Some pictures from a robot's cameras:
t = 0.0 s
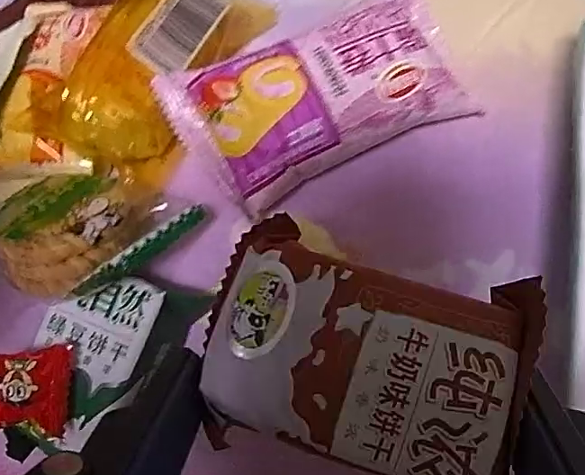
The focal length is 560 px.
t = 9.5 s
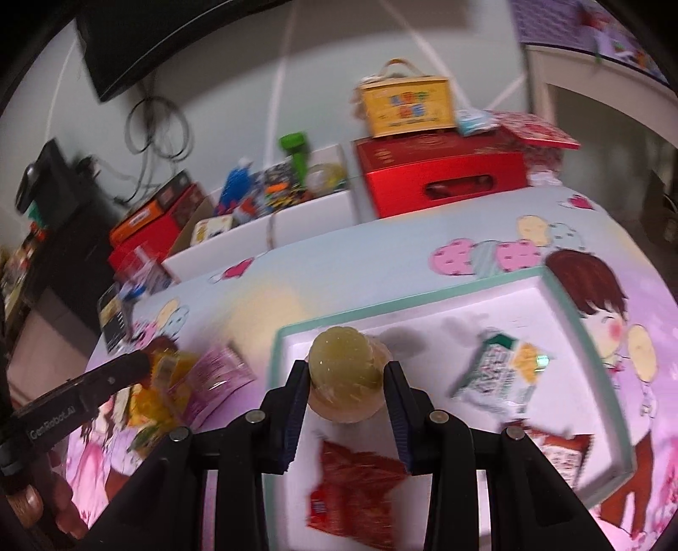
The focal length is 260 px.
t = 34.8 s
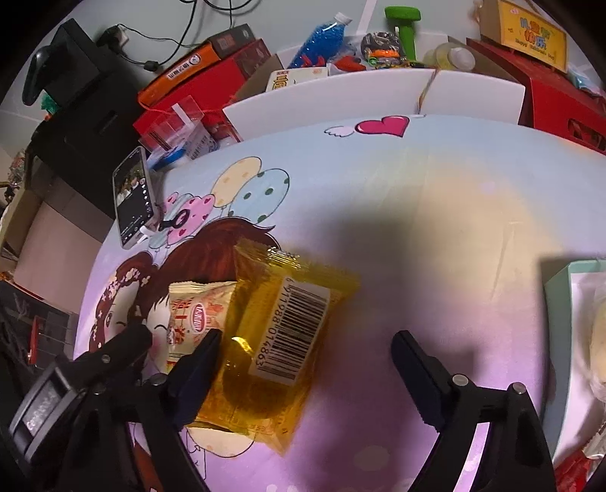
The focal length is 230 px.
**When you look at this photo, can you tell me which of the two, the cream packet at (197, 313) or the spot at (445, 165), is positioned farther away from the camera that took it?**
The spot at (445, 165)

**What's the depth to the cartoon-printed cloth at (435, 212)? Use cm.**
13.8 centimeters

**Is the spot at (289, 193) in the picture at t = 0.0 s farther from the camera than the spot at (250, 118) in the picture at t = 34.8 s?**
No

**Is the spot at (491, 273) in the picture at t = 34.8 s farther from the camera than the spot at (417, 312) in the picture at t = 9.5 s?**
No

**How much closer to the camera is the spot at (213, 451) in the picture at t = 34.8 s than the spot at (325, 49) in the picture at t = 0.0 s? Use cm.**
6.7 centimeters

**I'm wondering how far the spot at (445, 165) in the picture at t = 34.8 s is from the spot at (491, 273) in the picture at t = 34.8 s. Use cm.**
9.4 centimeters

